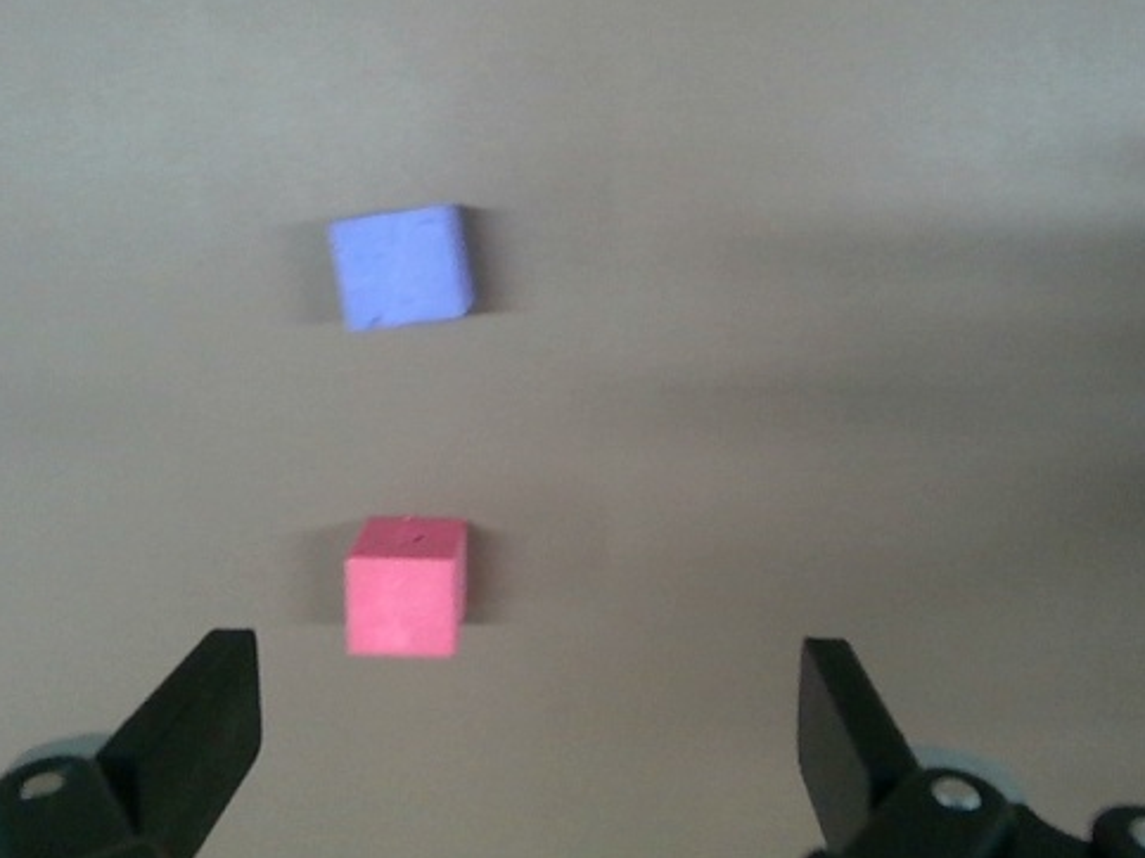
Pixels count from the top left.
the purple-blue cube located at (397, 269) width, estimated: 6.9 cm
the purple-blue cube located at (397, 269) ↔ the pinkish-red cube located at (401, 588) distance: 18.0 cm
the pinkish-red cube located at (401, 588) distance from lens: 51.4 cm
